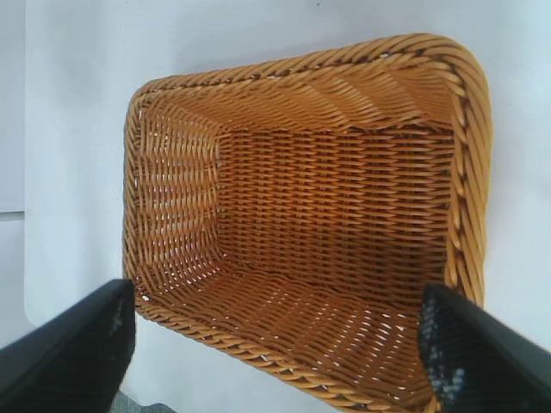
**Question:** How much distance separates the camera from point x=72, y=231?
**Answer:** 23.3 inches

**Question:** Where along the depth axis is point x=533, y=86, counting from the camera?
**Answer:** 9.6 inches

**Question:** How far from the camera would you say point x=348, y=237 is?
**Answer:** 12.6 inches

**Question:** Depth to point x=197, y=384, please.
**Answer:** 17.7 inches

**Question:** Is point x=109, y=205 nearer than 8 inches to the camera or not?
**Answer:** nope

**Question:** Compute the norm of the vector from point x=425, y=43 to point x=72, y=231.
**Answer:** 21.1 inches

